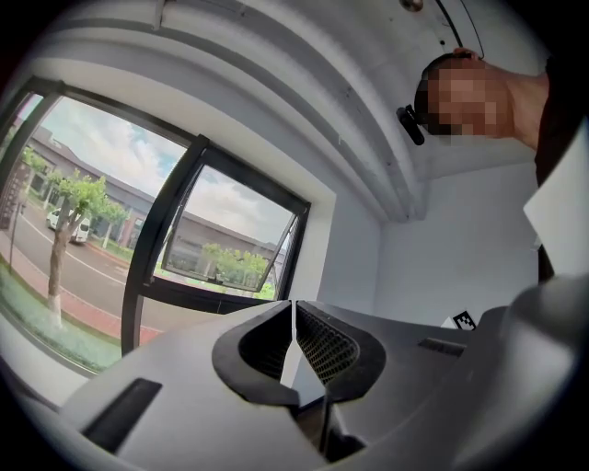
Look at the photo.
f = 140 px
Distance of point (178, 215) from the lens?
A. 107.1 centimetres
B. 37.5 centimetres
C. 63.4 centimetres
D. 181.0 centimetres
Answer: C.
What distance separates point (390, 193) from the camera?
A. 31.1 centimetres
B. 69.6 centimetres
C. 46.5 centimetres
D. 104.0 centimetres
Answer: D.
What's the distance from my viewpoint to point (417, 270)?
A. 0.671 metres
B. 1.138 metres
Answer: B.
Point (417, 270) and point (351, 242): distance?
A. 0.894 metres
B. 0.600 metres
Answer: A.
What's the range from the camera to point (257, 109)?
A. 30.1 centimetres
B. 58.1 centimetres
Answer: B.
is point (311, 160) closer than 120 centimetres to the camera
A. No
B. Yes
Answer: B.
